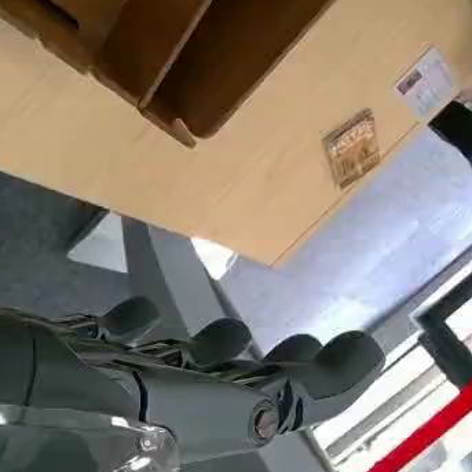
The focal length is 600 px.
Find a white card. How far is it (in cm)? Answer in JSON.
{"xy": [424, 88], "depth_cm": 59.3}
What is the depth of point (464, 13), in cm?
53.7
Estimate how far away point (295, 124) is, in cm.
53.2
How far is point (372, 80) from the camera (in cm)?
54.2
